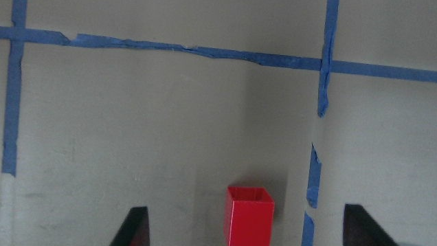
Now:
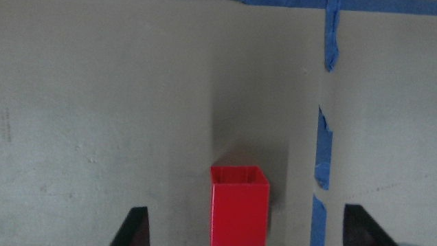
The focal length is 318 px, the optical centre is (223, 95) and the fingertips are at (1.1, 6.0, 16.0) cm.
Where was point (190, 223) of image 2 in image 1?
[208, 231]
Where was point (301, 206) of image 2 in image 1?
[295, 220]
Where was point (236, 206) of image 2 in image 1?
[249, 218]
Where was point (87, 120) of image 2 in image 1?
[135, 147]
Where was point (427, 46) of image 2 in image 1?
[395, 101]
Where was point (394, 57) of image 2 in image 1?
[370, 108]
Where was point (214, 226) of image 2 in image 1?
[232, 232]
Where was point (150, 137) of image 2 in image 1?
[182, 162]
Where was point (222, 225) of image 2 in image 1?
[237, 232]
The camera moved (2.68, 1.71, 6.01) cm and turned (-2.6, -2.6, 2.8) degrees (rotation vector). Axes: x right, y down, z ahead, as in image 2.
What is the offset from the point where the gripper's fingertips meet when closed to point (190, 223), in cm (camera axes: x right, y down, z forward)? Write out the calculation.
In image 1: (208, 231)
Lens distortion: small
With the camera's turn undone = (208, 231) rotated by (2.6, 2.6, -2.8) degrees = (229, 214)
Disparity in x = 229 - 190 = 39 px
Pixels from centre = 229 - 223 = 6 px
Depth = (focal length * move right - pixels from centre * move ahead) / disparity = (318 * 2.68 - 6 * 6.01) / 39 = (852.24 - 36.06) / 39 = 816.18 / 39 = 20.9 cm
Right of the camera = (x - centre x) * depth / focal length = (190 - 223) * 20.9 / 318 = -2.2 cm
Down from the camera = (y - centre y) * depth / focal length = (223 - 95) * 20.9 / 318 = 8.4 cm
Offset = (right, down, depth) - fingertips = (-2.2, 8.4, 20.9) - (1.1, 6.0, 16.0) = (-3.3, 2.4, 4.9) cm
Between the fingers? no
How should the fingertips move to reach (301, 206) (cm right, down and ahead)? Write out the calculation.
In image 1: (295, 220)
Lens distortion: small
With the camera's turn undone = (295, 220) rotated by (2.6, 2.6, -2.8) degrees = (315, 201)
Disparity in x = 315 - 301 = 14 px
Pixels from centre = 315 - 223 = 92 px
Depth = (focal length * move right - pixels from centre * move ahead) / disparity = (318 * 2.68 - 92 * 6.01) / 14 = (852.24 - 552.92) / 14 = 299.32 / 14 = 21.4 cm
Right of the camera = (x - centre x) * depth / focal length = (301 - 223) * 21.4 / 318 = 5.2 cm
Down from the camera = (y - centre y) * depth / focal length = (206 - 95) * 21.4 / 318 = 7.5 cm
Offset = (right, down, depth) - fingertips = (5.2, 7.5, 21.4) - (1.1, 6.0, 16.0) = (4.1, 1.5, 5.4) cm
Between the fingers? no
